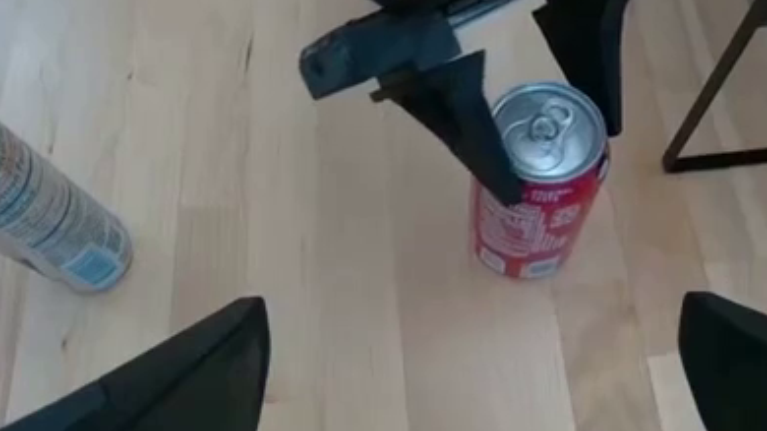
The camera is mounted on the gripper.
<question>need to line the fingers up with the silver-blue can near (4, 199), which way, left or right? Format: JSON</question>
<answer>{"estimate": "left"}</answer>
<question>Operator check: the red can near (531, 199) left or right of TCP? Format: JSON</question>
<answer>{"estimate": "right"}</answer>
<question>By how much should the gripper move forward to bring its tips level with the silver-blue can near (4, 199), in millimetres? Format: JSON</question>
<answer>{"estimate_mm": 189}</answer>
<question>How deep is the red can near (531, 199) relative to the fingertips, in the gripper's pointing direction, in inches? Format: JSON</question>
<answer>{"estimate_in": 7.7}</answer>
